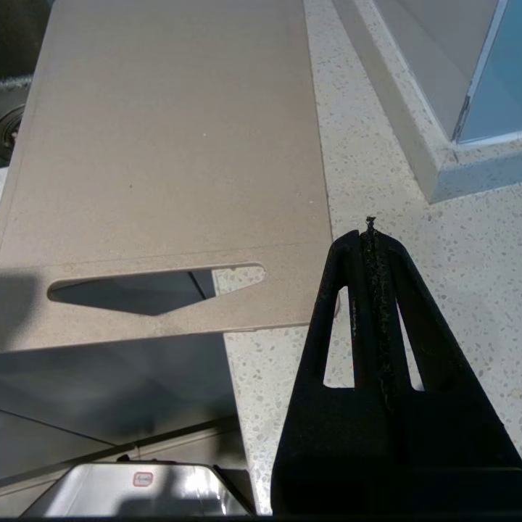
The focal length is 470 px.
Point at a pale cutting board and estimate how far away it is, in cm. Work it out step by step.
Pixel: (166, 182)
Edge pixels: (7, 178), (319, 149)
Span in the image = sqrt((319 - 7)^2 + (178 - 149)^2) = 313 px
Physical span ≈ 24.6 cm
Depth = focal length * physical span / span in the image = 470 * 24.6 / 313 = 36.9 cm
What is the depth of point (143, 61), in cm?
41.9
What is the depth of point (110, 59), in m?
0.421
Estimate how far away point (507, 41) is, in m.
0.256
